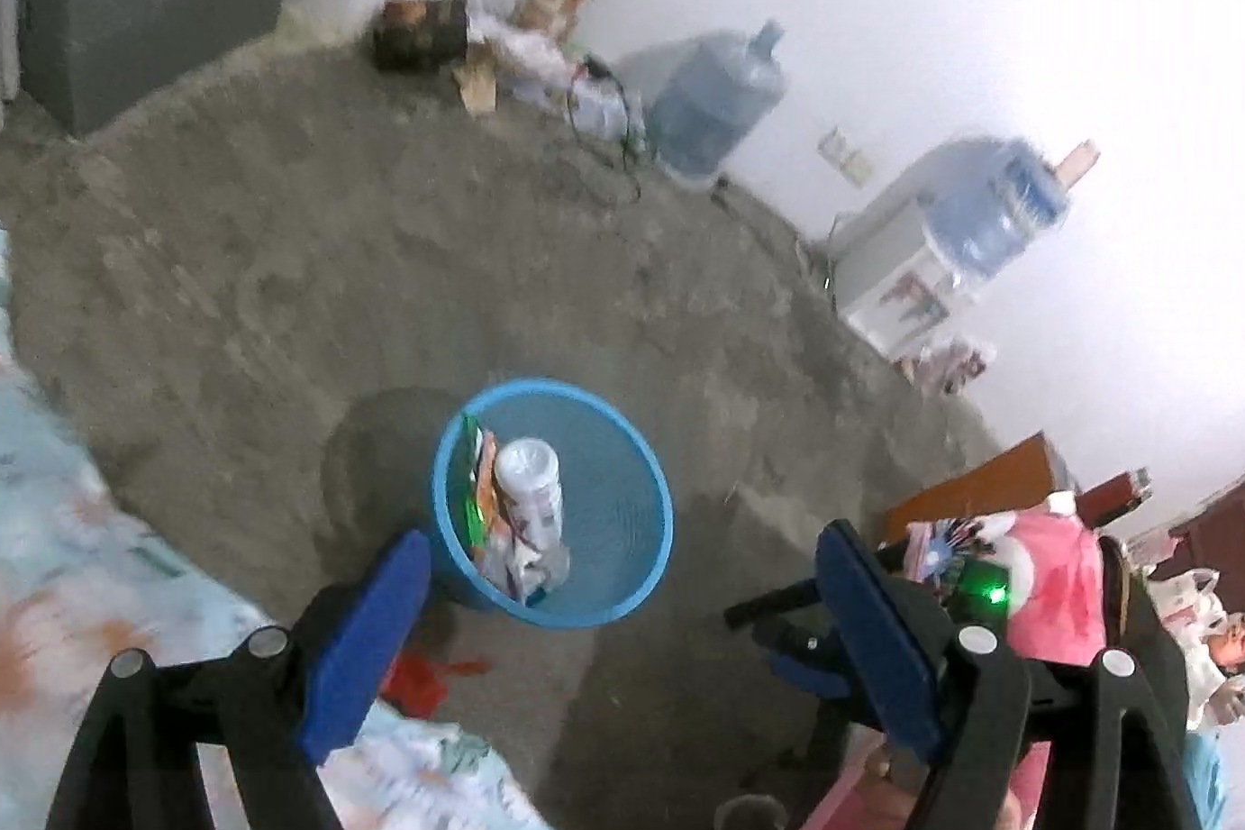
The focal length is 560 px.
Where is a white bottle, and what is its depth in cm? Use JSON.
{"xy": [529, 468], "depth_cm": 55.5}
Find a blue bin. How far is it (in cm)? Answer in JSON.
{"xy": [613, 488], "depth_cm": 64.5}
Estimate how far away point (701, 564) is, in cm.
84.1
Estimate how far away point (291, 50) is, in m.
0.889
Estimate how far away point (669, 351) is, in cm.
103.7
